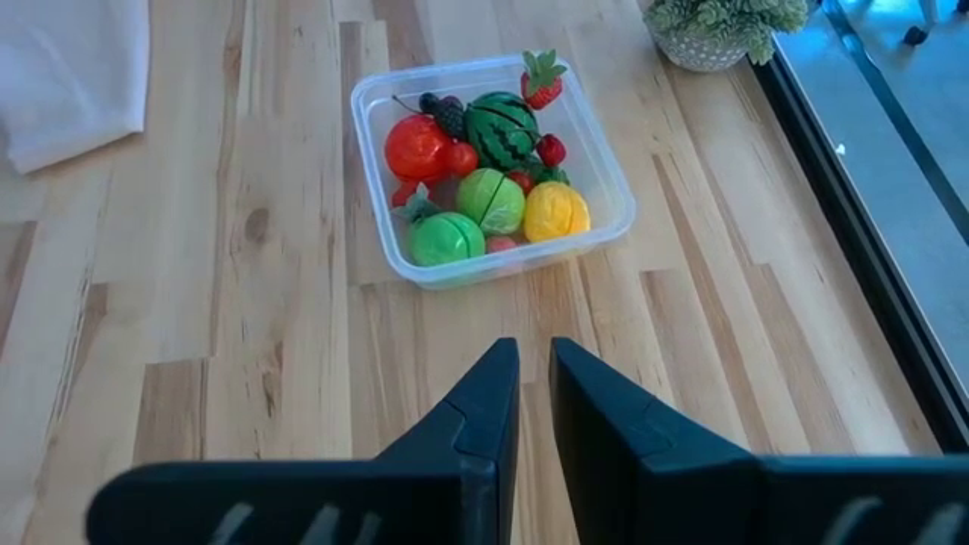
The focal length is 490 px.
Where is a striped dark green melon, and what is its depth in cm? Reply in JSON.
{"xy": [500, 118], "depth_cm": 37.9}
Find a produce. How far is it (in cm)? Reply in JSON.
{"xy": [556, 209], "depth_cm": 37.3}
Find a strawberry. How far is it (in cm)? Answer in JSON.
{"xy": [542, 74], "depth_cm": 38.6}
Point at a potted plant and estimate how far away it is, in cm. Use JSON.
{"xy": [707, 31], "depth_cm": 43.6}
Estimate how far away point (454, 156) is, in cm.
37.8
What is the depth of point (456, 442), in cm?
6.2
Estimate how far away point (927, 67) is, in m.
2.153
